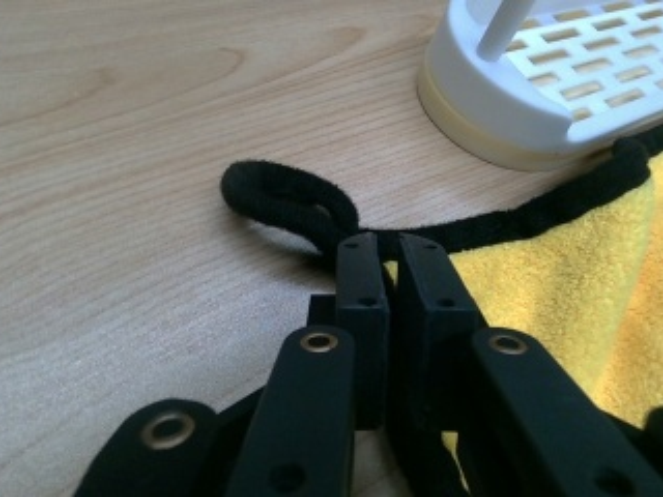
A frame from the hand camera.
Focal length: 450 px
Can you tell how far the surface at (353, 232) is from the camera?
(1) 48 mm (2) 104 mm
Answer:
(2) 104 mm
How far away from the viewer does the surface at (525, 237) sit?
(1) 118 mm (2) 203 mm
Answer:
(1) 118 mm
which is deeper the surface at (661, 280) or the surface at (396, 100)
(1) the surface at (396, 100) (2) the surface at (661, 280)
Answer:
(1) the surface at (396, 100)
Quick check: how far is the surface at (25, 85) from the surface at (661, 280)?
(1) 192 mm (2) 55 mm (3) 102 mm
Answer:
(1) 192 mm
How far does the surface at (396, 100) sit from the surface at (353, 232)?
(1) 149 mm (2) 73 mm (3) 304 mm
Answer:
(2) 73 mm
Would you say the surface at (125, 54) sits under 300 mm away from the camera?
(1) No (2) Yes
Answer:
(2) Yes
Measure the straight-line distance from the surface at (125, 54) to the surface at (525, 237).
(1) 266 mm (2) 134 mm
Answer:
(2) 134 mm
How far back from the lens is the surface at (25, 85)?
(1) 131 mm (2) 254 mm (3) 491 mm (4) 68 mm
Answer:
(1) 131 mm
